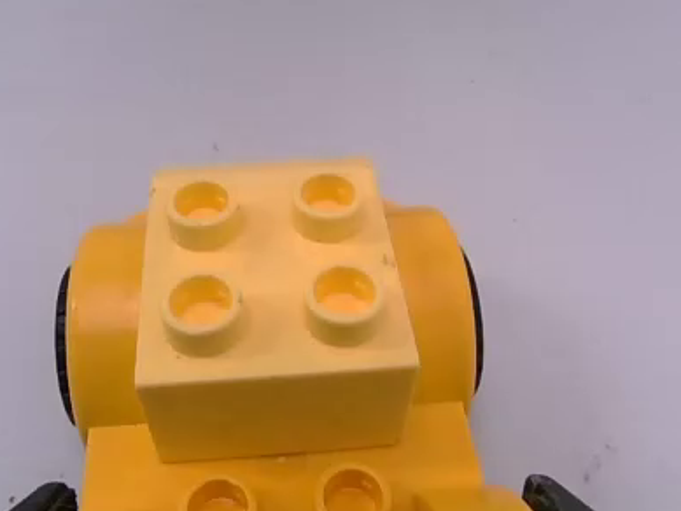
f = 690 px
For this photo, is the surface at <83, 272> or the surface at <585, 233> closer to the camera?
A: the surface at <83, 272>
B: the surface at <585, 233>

A

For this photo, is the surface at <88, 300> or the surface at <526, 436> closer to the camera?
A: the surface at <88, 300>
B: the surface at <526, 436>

A

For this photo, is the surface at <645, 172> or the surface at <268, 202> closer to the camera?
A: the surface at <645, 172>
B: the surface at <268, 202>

B

